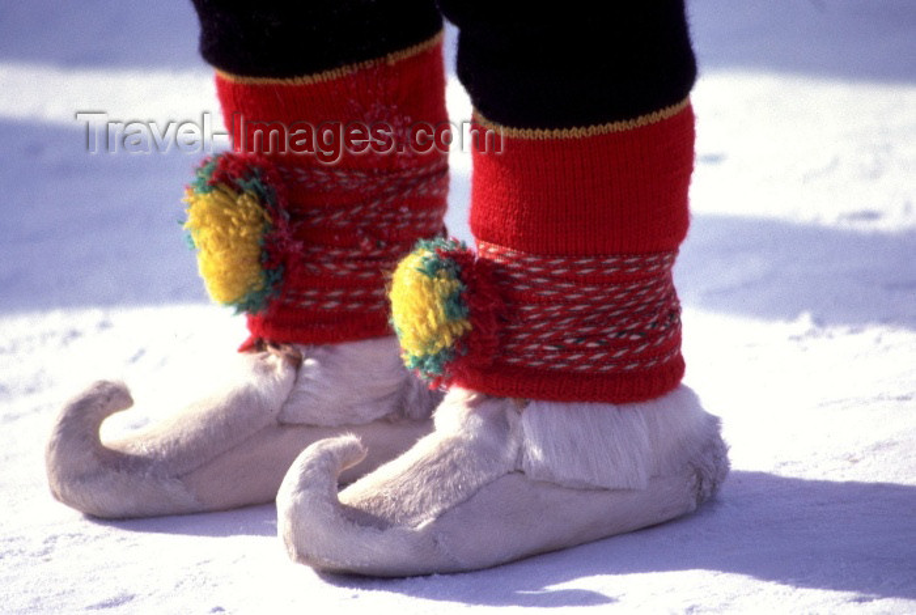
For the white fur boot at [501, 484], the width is 0.3 ft.
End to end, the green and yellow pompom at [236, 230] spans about 0.3 ft.
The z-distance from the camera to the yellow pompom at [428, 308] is 4.0 ft.
